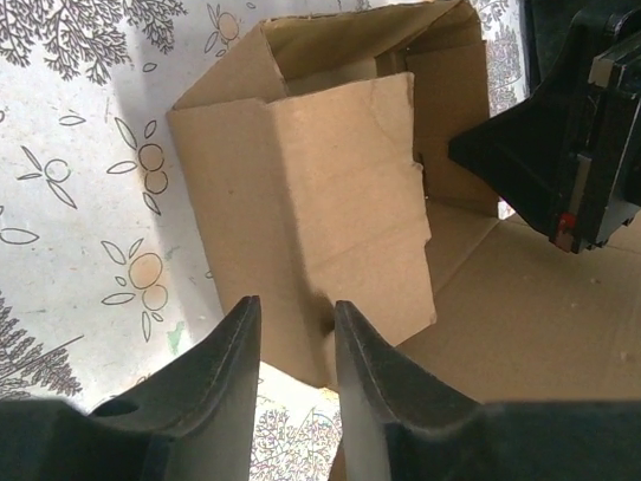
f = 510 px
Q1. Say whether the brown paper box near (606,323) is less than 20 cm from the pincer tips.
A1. Yes.

